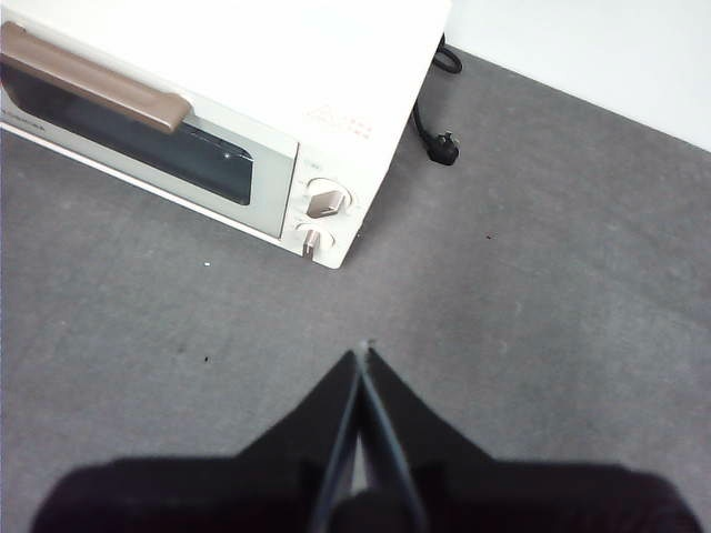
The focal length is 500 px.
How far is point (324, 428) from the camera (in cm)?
8.8
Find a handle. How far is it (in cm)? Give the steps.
Pixel: (161, 110)
Opposite edges: (83, 97), (97, 64)
Size in the image = √((97 − 83)² + (97 − 64)²) = 36 px
Real size ≈ 2.6 cm
Depth = focal length × real size / size in the image = 500 × 2.6 / 36 = 36.1 cm
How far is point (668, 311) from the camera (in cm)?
62.7
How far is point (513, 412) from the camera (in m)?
0.523
